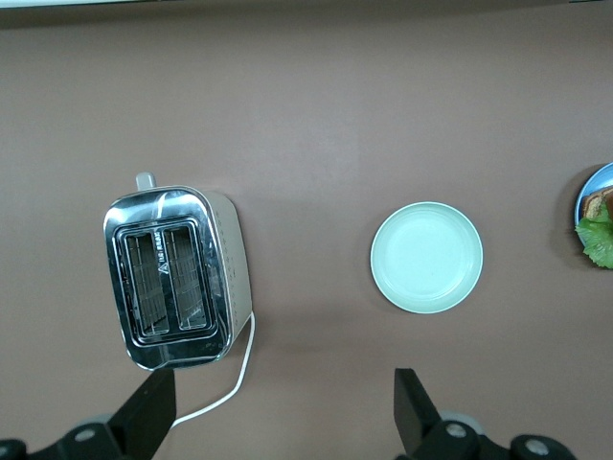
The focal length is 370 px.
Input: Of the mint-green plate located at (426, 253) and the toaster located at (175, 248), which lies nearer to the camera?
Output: The toaster
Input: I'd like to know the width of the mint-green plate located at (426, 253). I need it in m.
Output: 0.197 m
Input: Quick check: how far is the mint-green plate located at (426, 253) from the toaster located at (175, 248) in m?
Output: 0.427 m
